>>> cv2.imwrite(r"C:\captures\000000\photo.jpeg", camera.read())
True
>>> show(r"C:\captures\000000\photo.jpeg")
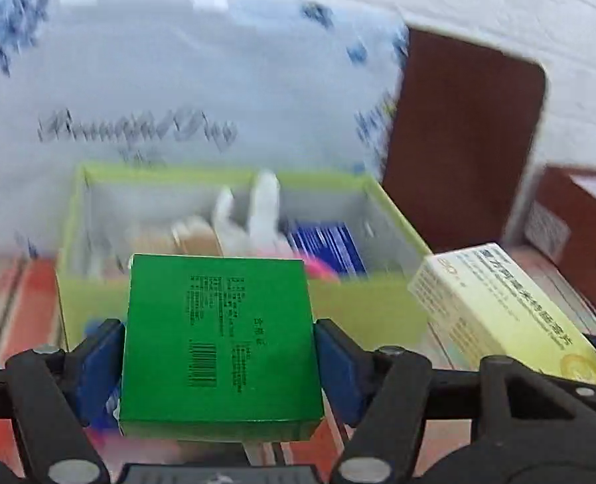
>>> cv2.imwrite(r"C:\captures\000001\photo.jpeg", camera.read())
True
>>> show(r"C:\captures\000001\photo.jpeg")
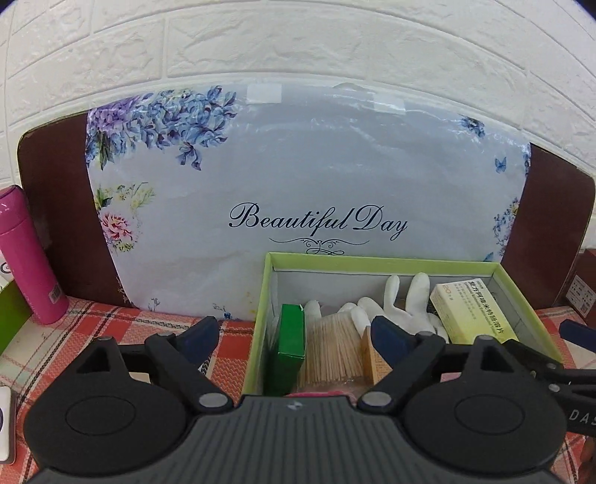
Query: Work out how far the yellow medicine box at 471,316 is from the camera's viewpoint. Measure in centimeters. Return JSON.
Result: {"value_cm": 22.0}
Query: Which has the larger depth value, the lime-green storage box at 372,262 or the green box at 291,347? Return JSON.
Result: {"value": "lime-green storage box"}
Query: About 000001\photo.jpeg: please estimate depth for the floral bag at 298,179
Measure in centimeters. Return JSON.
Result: {"value_cm": 24.0}
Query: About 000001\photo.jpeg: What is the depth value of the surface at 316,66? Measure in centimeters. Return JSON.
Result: {"value_cm": 20.9}
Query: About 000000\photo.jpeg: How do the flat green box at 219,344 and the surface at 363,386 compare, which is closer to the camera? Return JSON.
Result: {"value": "surface at 363,386"}
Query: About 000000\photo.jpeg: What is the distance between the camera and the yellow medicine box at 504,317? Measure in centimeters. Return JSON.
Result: {"value_cm": 21.5}
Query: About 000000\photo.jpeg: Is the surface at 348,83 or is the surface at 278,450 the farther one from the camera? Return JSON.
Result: {"value": "surface at 348,83"}
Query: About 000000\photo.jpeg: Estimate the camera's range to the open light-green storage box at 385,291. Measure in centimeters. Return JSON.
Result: {"value_cm": 35.4}
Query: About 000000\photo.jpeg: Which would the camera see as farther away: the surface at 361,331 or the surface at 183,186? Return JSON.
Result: {"value": "surface at 183,186"}
